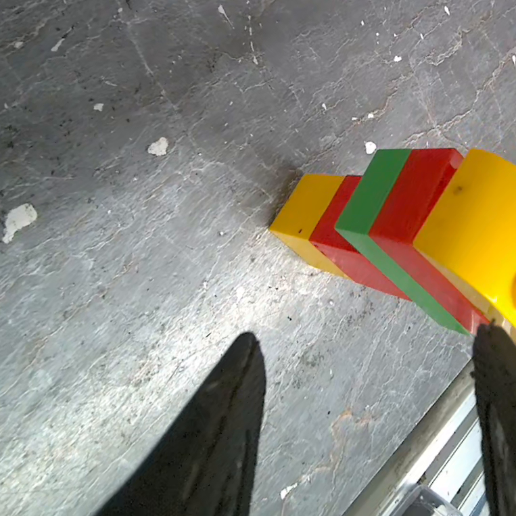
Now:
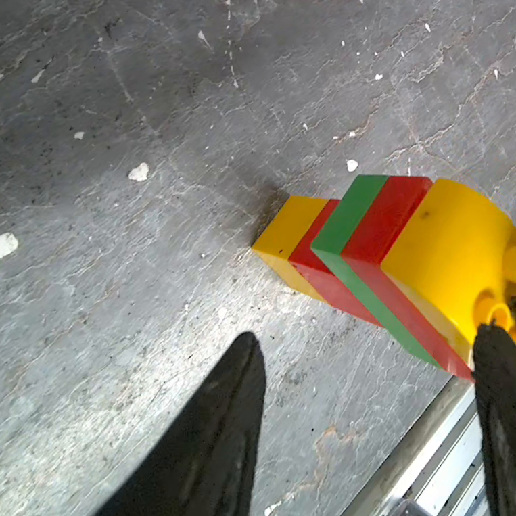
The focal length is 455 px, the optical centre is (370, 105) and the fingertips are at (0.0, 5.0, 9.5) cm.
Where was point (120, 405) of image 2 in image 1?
[138, 381]
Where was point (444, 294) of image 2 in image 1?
[479, 271]
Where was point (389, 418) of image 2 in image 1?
[404, 403]
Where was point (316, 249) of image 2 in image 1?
[339, 229]
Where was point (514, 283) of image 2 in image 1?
out of view
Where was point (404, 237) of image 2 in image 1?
[436, 212]
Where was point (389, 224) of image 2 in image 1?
[418, 199]
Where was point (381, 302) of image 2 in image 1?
[411, 279]
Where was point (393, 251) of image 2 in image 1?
[425, 227]
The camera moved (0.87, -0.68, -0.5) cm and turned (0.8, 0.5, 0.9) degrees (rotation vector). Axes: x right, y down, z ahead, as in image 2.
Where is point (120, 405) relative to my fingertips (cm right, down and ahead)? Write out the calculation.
Same point in image 1: (138, 381)
Lens distortion: small
Corrected for the turn = (138, 381) rotated by (-0.8, -0.5, -0.9) degrees = (135, 395)
Parallax in x = 135 − 120 = 15 px
Pixels from centre = 135 − 370 = -235 px
Depth = (focal length × move right − pixels from centre × move ahead) / parallax = (455 × 0.87 − (-235) × (-0.5)) / 15 = (395.85 − 117.5) / 15 = 278.35 / 15 = 18.6 cm
Right of the camera ≈ -10.3 cm
Down from the camera ≈ 11.6 cm
From the fingertips = (right, down, depth) − fingertips = (-10.3, 11.6, 18.6) − (0.0, 5.0, 9.5) = (-10.3, 6.6, 9.1) cm
Would closing now pinch that exact spot? no
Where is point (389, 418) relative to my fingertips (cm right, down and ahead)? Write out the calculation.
Same point in image 1: (404, 403)
Lens distortion: small
Corrected for the turn = (404, 403) rotated by (-0.8, -0.5, -0.9) degrees = (405, 411)
Parallax in x = 405 − 389 = 16 px
Pixels from centre = 405 − 370 = 35 px
Depth = (focal length × move right − pixels from centre × move ahead) / parallax = (455 × 0.87 − 35 × (-0.5)) / 16 = (395.85 − (-17.5)) / 16 = 413.35 / 16 = 25.8 cm
Right of the camera ≈ 1.1 cm
Down from the camera ≈ 16.7 cm
From the fingertips = (right, down, depth) − fingertips = (1.1, 16.7, 25.8) − (0.0, 5.0, 9.5) = (1.1, 11.7, 16.3) cm
Would closing now pinch that exact spot? no
